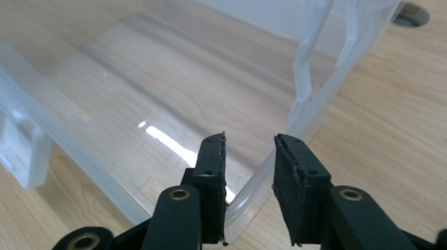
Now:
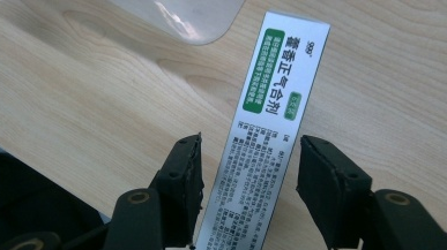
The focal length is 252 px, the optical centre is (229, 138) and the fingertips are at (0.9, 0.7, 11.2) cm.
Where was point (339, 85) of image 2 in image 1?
out of view
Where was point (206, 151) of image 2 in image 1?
out of view
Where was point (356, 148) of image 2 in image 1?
out of view
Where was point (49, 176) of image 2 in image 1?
out of view
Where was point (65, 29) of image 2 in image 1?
[78, 201]
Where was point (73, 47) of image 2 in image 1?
[78, 222]
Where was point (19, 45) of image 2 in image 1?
[26, 208]
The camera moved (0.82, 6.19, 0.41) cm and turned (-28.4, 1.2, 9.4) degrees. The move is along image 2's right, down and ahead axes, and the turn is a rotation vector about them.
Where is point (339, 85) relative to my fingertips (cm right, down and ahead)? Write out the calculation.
Match in image 1: out of view, so can't triangulate
Estimated depth ~ 19.1 cm
Right of the camera = (x - centre x) * depth / focal length = (339 - 229) * 19.1 / 252 = 8.3 cm
Down from the camera = (y - centre y) * depth / focal length = (85 - 138) * 19.1 / 252 = -4.0 cm
Offset = (right, down, depth) - fingertips = (8.3, -4.0, 19.1) - (0.9, 0.7, 11.2) = (7.4, -4.7, 7.9) cm
Would closing now pinch that exact spot? no
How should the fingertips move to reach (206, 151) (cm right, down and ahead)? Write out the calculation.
Match in image 1: out of view, so can't triangulate
Estimated depth ~ 20.1 cm
Right of the camera = (x - centre x) * depth / focal length = (206 - 229) * 20.1 / 252 = -1.8 cm
Down from the camera = (y - centre y) * depth / focal length = (151 - 138) * 20.1 / 252 = 1.0 cm
Offset = (right, down, depth) - fingertips = (-1.8, 1.0, 20.1) - (0.9, 0.7, 11.2) = (-2.7, 0.3, 8.9) cm
Would closing now pinch that exact spot? no
